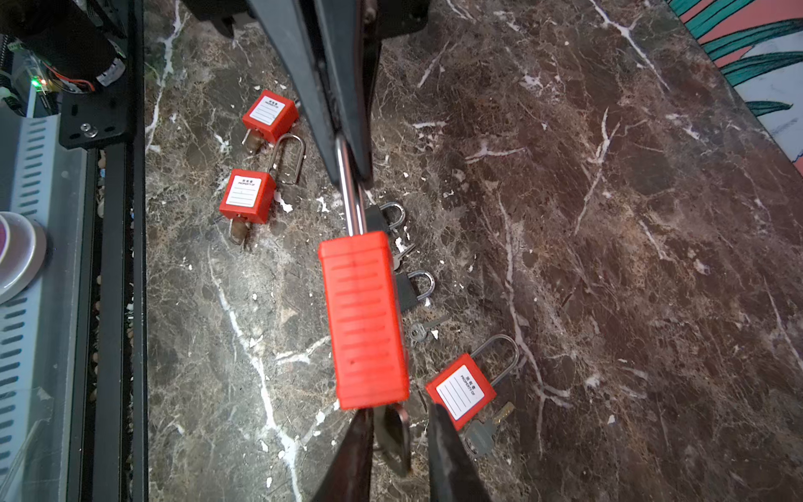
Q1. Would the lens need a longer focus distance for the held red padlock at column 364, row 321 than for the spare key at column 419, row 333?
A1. no

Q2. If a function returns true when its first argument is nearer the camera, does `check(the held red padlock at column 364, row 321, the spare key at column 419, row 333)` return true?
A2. yes

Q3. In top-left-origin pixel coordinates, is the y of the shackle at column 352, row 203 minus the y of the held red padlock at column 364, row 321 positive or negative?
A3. negative

